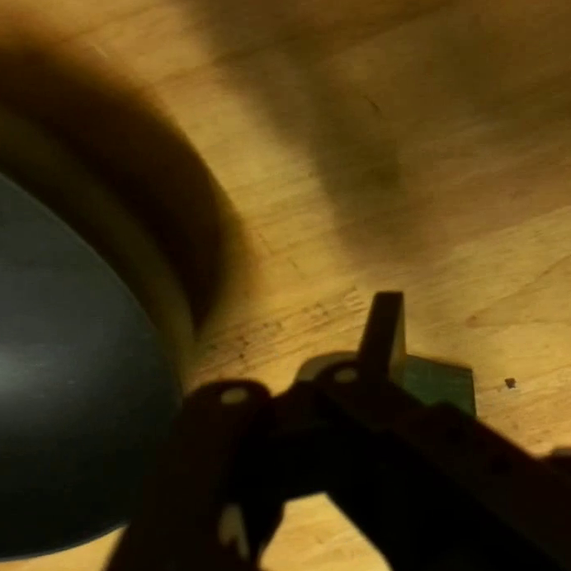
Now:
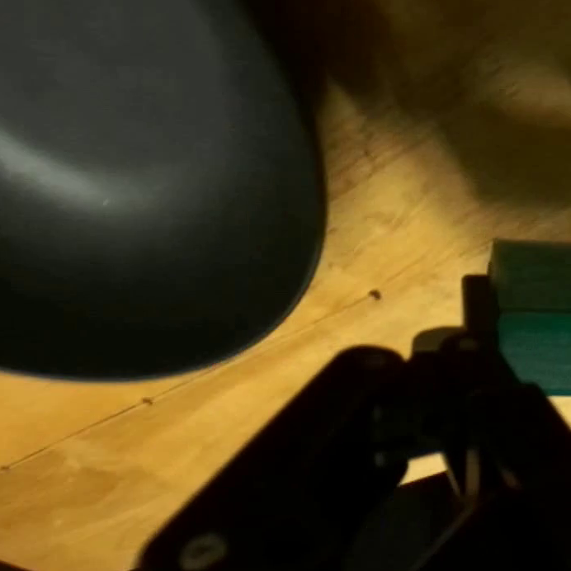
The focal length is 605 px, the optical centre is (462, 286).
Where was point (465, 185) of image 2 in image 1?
hidden
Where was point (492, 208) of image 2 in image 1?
hidden
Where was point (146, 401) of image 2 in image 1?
out of view
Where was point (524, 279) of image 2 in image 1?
moved
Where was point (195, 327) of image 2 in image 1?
[46, 506]
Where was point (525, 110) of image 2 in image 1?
hidden
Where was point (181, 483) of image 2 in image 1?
out of view
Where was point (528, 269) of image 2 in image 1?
moved
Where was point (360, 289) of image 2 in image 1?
hidden
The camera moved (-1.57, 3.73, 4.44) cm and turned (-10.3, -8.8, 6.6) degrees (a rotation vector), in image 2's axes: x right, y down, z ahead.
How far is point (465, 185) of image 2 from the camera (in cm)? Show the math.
Same point in image 1: hidden, so can't triangulate
Depth by eye: about 21.9 cm
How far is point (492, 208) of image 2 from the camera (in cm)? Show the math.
Same point in image 1: hidden, so can't triangulate
Depth by eye: about 22.6 cm
